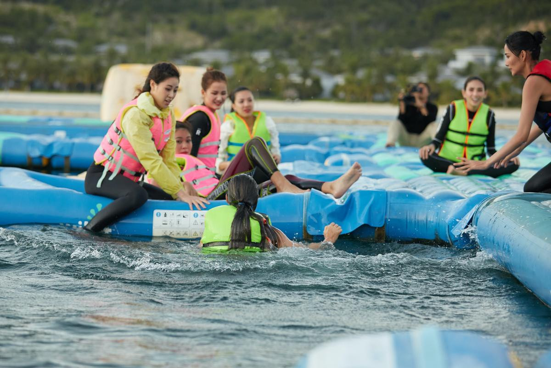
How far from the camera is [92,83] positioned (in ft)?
189

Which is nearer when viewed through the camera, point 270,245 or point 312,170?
point 270,245

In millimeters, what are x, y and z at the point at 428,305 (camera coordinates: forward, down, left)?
(5758, 526, -661)

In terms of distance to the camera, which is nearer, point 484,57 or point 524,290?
point 524,290

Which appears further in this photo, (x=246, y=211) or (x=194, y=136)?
(x=194, y=136)

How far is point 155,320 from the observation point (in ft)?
17.1

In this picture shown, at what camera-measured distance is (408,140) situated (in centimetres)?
1595

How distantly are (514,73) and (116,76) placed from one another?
12.6 meters

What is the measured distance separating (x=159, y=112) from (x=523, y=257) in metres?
2.63

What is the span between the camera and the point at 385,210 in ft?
27.2

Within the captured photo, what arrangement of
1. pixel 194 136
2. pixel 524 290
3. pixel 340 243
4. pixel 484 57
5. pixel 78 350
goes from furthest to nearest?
pixel 484 57 → pixel 194 136 → pixel 340 243 → pixel 524 290 → pixel 78 350

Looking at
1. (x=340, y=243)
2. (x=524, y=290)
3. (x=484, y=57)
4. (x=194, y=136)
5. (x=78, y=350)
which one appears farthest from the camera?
(x=484, y=57)

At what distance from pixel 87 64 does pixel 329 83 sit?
10.7 meters

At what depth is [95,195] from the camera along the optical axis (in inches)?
331

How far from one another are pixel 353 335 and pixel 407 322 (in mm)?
399

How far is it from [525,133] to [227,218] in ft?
6.02

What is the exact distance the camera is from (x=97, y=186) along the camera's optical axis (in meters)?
8.26

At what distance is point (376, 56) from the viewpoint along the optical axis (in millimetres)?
67062

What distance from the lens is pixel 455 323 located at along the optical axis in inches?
208

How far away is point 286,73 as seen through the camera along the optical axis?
56.1 metres

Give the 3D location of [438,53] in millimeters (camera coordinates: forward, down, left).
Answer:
(66625, -6549, -8160)

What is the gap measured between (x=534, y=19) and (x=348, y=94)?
2545cm

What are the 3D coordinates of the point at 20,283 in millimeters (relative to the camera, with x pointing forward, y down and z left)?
(6211, 462, 1192)
